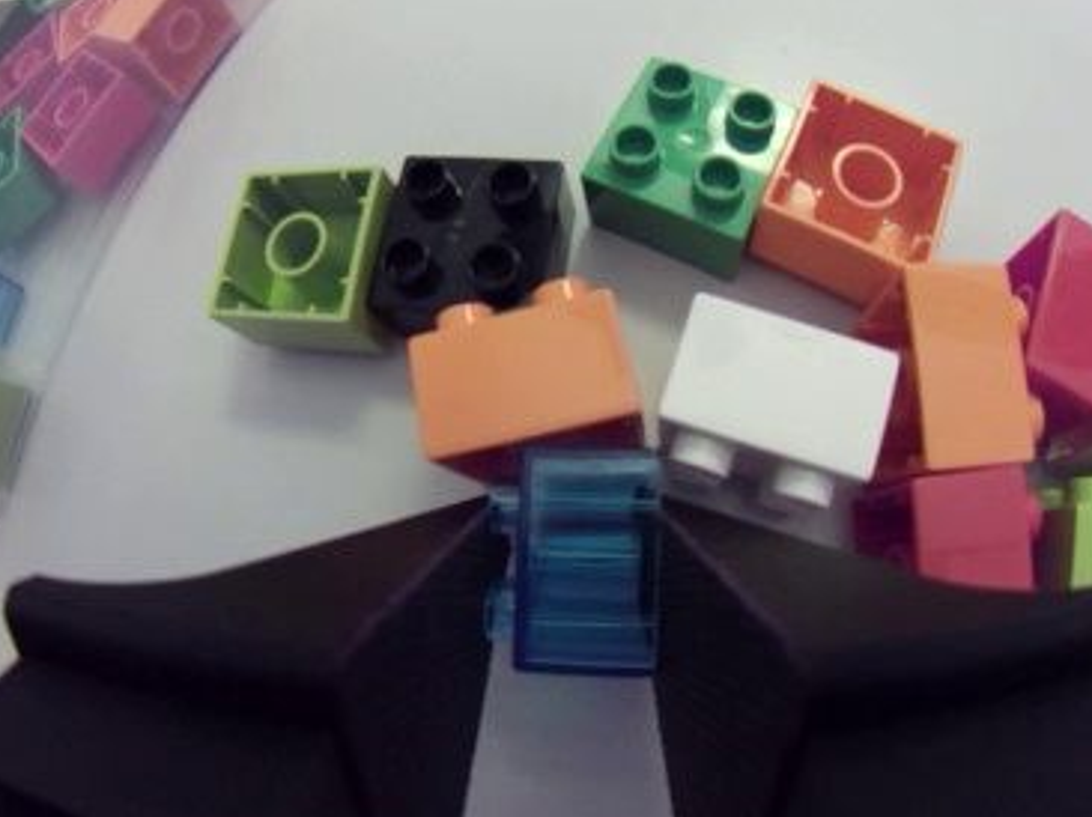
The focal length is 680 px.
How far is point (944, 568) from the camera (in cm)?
7.9
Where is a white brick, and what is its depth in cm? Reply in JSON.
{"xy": [777, 395], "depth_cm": 9.0}
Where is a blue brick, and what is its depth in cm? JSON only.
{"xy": [583, 544], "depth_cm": 8.6}
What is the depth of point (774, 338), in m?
0.093
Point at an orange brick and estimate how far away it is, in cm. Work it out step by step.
Location: (523, 377)
Opposite edges: (415, 415), (628, 356)
Size in pixels = √((628 − 415)² + (415 − 356)²) = 221 px
True size ≈ 3.2 cm
Depth = focal length × true size ÷ size in pixels = 680 × 3.2 ÷ 221 = 9.8 cm
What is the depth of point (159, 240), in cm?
15.2
